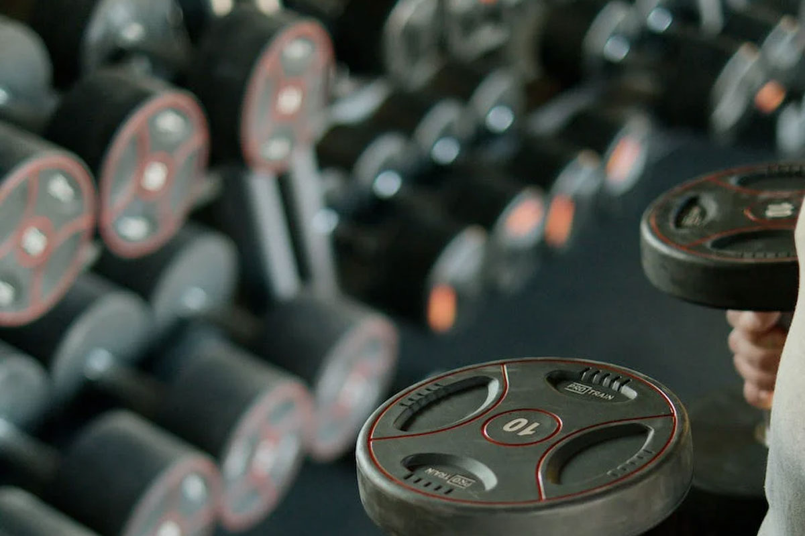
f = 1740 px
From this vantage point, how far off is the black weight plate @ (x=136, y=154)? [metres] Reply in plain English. The range from the camera to the black weight plate @ (x=136, y=154) is 1.830 metres.
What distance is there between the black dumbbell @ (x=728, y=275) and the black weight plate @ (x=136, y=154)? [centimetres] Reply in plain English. The distance from the black dumbbell @ (x=728, y=275) to the black weight plate @ (x=136, y=154) is 72.6 centimetres.
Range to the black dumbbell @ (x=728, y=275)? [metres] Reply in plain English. Relative to the camera, the black dumbbell @ (x=728, y=275) sits at a depth of 1.353 metres.
